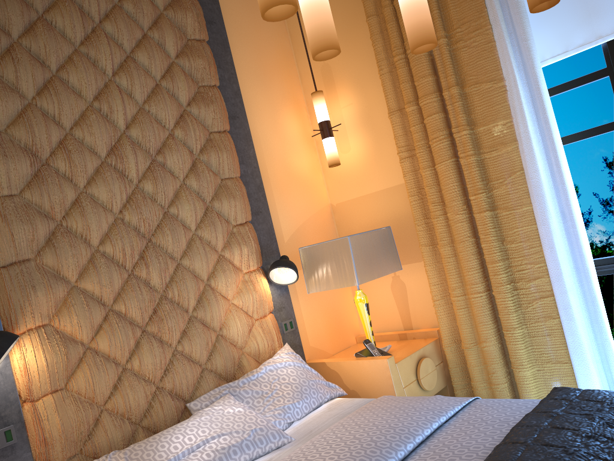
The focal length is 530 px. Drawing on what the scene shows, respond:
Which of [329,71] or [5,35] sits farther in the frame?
[329,71]

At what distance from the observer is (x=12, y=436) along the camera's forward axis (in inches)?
85.7

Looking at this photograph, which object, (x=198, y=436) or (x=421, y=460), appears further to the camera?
(x=198, y=436)

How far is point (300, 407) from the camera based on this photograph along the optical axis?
9.22 ft

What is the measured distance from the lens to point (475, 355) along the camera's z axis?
3.22m

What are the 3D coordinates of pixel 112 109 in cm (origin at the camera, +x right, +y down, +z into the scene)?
(-101, -68, 275)

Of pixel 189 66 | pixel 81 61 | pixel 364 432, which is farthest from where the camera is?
pixel 189 66

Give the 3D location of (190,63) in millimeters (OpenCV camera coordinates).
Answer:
(-697, -1070, 3193)

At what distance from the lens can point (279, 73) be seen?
3909mm

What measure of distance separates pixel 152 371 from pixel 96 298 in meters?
0.46

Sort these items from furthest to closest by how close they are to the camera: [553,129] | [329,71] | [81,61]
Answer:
1. [329,71]
2. [553,129]
3. [81,61]

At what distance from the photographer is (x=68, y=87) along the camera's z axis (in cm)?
260

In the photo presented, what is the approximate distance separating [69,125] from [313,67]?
197 cm

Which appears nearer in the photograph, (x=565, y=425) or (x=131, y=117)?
(x=565, y=425)

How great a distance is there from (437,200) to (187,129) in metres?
1.55

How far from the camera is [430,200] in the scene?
3258 millimetres

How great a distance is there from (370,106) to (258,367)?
1.92 metres

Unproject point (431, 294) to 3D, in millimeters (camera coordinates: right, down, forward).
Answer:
(789, 334, 3372)

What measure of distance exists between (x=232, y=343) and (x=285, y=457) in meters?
0.96

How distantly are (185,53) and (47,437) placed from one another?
2.20 meters

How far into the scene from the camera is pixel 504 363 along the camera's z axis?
3.15m

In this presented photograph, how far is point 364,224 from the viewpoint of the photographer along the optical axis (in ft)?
12.7

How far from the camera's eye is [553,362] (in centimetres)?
300
